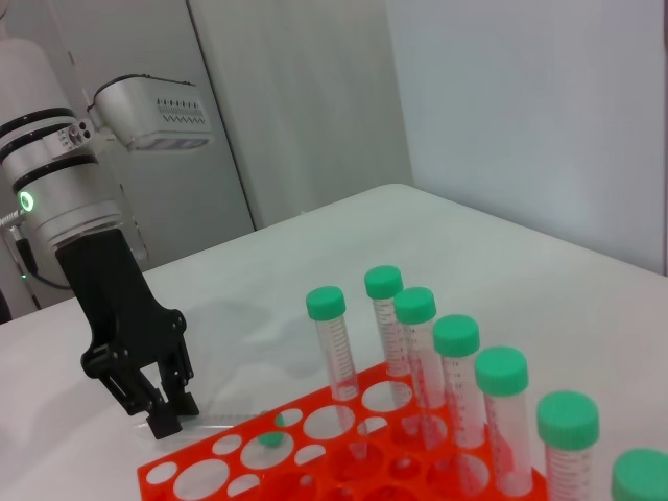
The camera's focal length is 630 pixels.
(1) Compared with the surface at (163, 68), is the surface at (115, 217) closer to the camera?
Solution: yes
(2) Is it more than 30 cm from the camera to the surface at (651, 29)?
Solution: yes
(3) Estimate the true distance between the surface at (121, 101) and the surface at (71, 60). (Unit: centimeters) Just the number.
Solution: 185.3
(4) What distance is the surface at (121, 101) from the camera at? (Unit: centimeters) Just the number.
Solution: 37.2
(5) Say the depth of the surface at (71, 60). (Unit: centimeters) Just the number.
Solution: 200.1
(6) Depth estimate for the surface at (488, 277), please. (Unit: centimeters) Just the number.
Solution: 59.9
